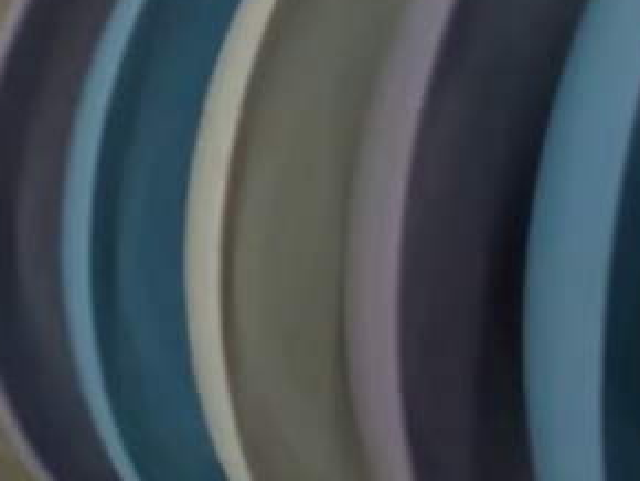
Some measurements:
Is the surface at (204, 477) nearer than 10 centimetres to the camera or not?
no
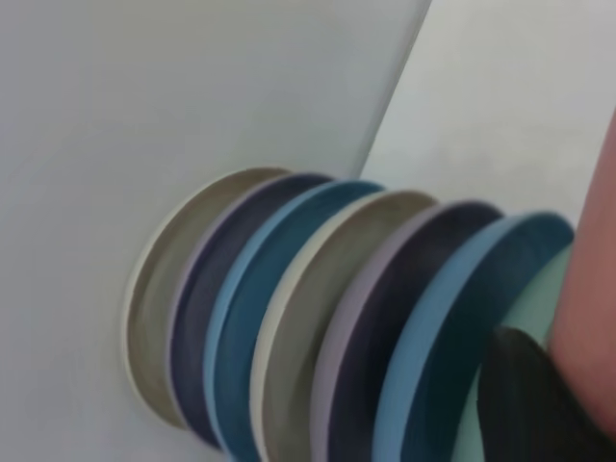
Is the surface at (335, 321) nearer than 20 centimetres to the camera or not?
no
